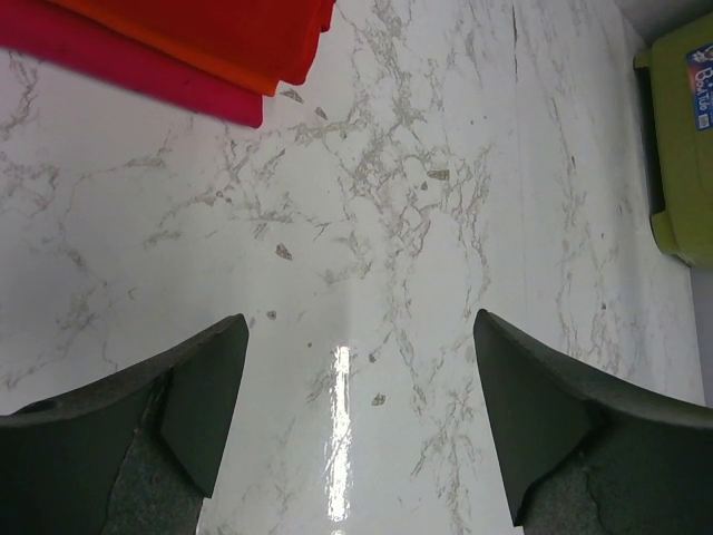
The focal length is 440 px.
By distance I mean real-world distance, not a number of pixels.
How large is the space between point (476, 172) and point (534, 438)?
11.26 inches

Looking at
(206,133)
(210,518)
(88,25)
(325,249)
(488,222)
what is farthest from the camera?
(488,222)

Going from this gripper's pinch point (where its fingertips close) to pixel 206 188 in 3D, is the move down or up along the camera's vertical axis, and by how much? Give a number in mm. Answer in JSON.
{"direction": "up", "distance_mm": 57}

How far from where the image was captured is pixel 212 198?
20.8 centimetres

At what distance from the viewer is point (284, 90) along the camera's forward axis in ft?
0.799

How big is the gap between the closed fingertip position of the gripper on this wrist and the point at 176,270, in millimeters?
94

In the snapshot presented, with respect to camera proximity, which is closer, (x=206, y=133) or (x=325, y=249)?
(x=206, y=133)

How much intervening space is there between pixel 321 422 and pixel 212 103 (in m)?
0.169

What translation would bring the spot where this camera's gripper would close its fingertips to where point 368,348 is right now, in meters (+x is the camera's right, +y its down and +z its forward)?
(0.005, 0.028, 0.109)

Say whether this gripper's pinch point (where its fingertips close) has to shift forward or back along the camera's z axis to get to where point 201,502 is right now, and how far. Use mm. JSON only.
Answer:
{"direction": "back", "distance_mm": 40}

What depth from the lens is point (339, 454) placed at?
0.773 ft

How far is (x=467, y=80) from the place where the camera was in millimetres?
363

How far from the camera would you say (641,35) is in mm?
710

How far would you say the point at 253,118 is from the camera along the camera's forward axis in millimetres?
217

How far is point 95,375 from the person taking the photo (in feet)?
0.554

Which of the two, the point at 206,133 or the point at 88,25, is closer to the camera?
the point at 88,25

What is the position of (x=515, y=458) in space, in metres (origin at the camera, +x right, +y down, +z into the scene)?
(0.039, 0.048, 0.111)

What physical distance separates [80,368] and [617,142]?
0.644m

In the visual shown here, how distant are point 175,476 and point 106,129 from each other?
15.3 cm

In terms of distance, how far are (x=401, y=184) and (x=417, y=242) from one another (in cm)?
4.0

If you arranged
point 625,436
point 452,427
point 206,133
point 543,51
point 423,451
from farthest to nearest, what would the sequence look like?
point 543,51
point 452,427
point 423,451
point 206,133
point 625,436

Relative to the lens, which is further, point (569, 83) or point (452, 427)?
point (569, 83)

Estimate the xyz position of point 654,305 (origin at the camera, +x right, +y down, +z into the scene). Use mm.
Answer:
(395, 50, 584)

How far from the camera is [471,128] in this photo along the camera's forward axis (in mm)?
357

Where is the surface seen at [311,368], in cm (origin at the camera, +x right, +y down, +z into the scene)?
(-2.7, 5.2, 23.1)

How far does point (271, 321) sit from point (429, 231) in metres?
0.138

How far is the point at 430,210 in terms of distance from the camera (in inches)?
12.24
